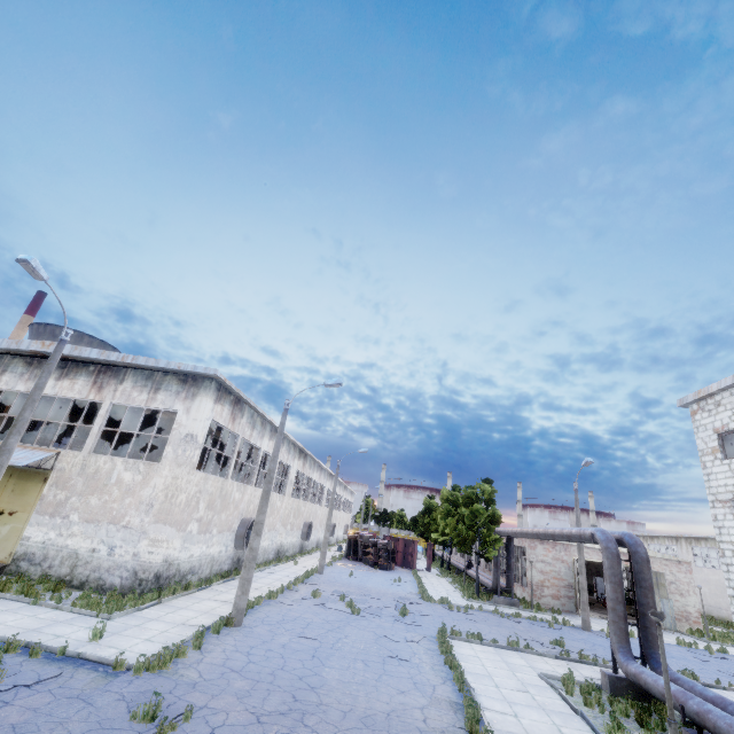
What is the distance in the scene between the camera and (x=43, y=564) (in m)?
15.8

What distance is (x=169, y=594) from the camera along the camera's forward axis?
54.2 feet

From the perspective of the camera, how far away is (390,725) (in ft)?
28.1

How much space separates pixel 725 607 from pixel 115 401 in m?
56.7

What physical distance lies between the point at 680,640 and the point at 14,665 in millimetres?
32803

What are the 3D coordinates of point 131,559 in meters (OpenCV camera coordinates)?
(-10.05, 8.20, 15.66)

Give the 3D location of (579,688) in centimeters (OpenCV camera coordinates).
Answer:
(716, 1082, 1234)

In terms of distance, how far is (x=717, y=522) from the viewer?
14.3m

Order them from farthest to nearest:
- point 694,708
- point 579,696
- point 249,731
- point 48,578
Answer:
1. point 48,578
2. point 579,696
3. point 694,708
4. point 249,731

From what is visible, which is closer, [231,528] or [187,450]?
[187,450]

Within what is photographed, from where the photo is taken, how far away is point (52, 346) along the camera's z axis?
19.5m

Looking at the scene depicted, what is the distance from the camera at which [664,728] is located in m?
10.4

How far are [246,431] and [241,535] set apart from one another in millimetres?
6519

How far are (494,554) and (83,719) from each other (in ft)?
90.7

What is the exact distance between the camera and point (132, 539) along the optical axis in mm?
15969

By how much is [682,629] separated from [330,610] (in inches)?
1131

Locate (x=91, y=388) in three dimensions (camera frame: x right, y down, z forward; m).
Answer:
(-14.33, 1.10, 19.06)

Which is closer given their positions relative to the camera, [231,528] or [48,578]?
[48,578]

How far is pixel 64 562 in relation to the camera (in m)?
15.8

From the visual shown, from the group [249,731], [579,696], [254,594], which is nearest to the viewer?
[249,731]

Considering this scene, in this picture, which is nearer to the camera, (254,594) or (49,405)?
(254,594)

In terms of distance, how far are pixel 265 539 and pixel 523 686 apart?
843 inches

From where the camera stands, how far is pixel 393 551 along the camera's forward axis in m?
38.6
